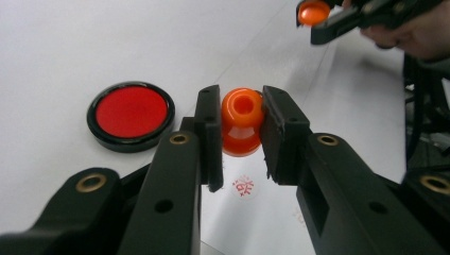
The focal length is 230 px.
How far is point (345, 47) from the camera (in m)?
0.334
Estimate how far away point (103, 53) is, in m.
0.245
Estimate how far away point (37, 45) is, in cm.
23.7
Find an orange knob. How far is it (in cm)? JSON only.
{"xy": [242, 114], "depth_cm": 9.0}
